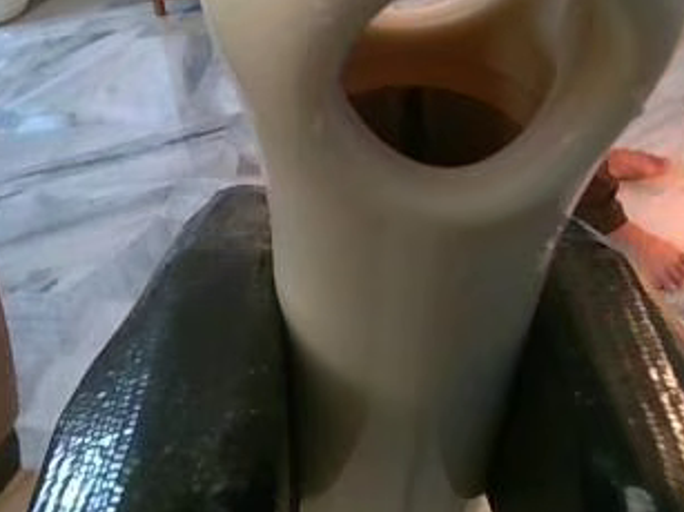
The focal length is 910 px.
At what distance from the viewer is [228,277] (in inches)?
2.96

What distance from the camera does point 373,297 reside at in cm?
6.5

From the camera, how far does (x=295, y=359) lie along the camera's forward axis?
0.241 ft

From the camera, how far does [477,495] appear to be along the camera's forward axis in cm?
8.9

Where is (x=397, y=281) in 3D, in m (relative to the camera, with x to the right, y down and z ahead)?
(0.004, 0.002, 0.063)

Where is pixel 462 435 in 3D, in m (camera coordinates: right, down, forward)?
(0.010, 0.015, 0.077)

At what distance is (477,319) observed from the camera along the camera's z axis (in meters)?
0.066

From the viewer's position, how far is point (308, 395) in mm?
74

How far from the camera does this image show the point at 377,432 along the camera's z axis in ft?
0.247

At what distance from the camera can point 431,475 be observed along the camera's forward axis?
8.1 cm

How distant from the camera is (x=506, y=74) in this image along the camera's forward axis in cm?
6.6

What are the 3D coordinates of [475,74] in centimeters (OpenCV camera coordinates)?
(1.0, -1.4, 6.7)
